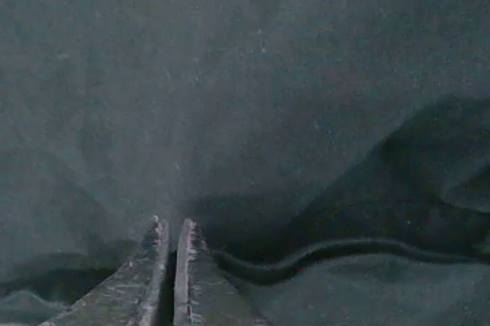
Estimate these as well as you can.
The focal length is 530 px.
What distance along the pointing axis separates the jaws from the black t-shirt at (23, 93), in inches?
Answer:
Around 2.0 inches forward.
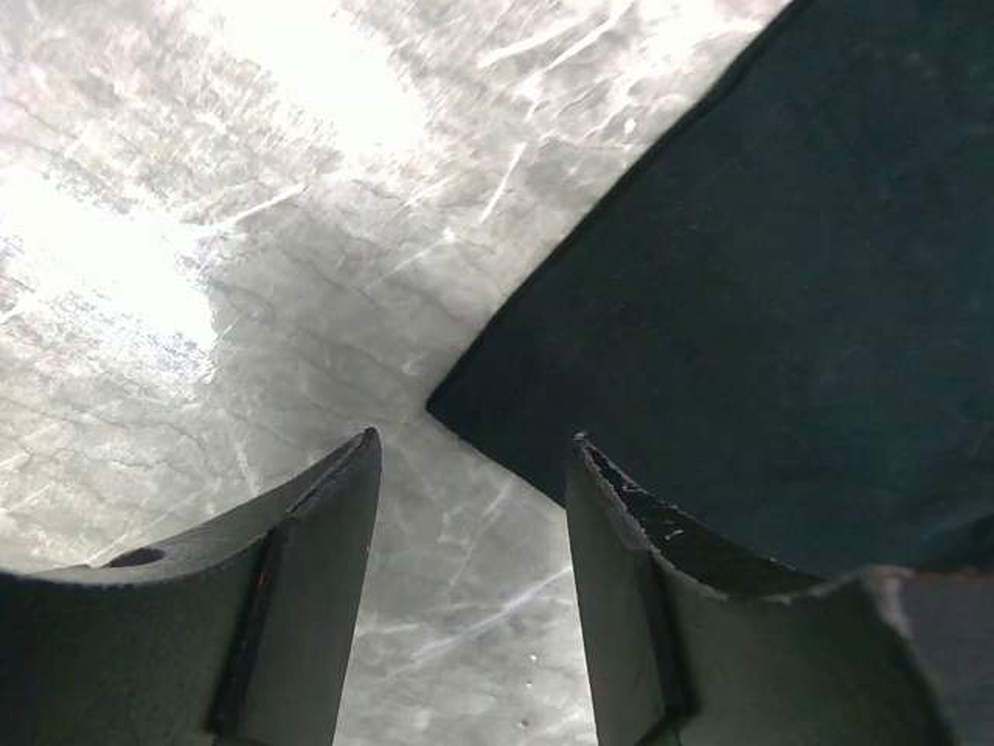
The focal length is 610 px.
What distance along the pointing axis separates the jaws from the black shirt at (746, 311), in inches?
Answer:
Around 1.7 inches forward.
